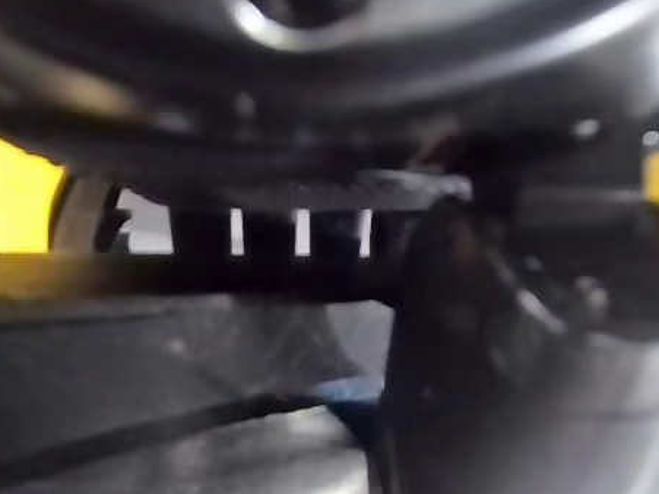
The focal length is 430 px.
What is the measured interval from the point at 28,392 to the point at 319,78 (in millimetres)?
52

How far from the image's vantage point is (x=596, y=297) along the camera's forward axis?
46 millimetres

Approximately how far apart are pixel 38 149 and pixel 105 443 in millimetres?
40

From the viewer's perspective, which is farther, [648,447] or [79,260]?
[79,260]

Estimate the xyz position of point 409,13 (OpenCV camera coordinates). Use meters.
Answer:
(0.007, -0.021, 0.045)

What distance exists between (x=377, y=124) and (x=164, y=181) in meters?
0.03

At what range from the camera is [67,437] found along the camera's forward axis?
0.06 meters

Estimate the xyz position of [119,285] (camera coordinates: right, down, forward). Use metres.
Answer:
(-0.030, 0.006, 0.061)

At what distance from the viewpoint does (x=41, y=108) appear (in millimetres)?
49

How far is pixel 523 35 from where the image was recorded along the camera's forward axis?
0.04 metres

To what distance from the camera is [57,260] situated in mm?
68

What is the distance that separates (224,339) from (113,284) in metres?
0.02

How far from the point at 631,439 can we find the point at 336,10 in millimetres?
52

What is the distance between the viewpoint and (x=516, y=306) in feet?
0.15

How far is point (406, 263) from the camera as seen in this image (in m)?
0.06

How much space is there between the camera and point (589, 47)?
1.80 inches

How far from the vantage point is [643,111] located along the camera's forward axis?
0.05m

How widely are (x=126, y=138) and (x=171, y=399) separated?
0.04 metres

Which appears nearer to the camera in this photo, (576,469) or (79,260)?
(576,469)

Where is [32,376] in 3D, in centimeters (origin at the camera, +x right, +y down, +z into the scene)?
(-3.8, 1.7, 5.3)
